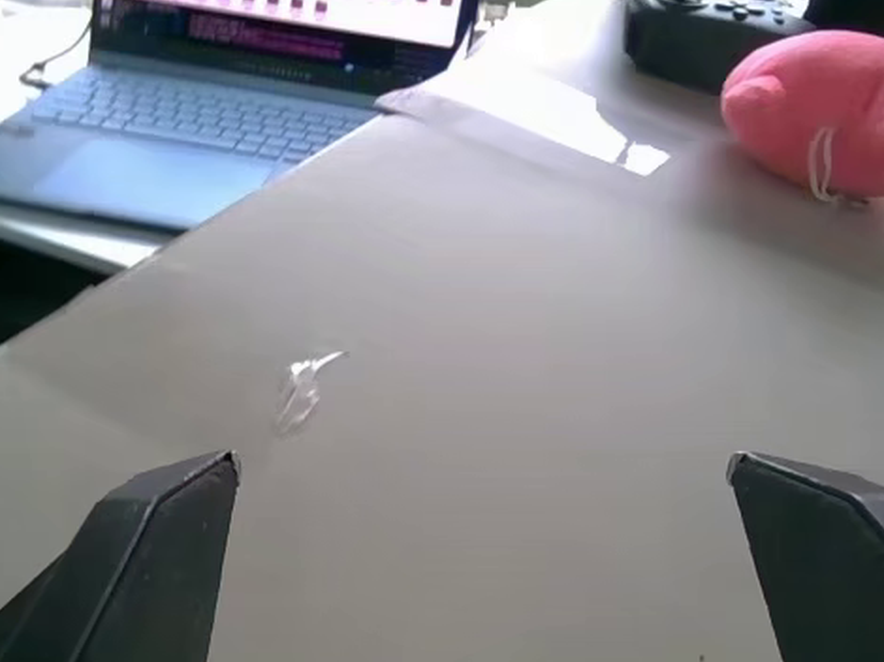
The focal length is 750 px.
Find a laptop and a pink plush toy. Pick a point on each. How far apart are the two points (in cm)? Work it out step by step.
Laptop: at (228, 104), depth ≈ 50.8 cm
Pink plush toy: at (849, 108), depth ≈ 28.1 cm
Offset across the image ≈ 31.6 cm
Depth offset = 50.8 - 28.1 = 22.7 cm
Straight-line distance = √(offset across the image² + depth offset²) = √(31.6² + 22.7²) = 38.9 cm
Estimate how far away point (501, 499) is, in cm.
17.1
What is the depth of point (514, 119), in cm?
32.7
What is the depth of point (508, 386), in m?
0.199
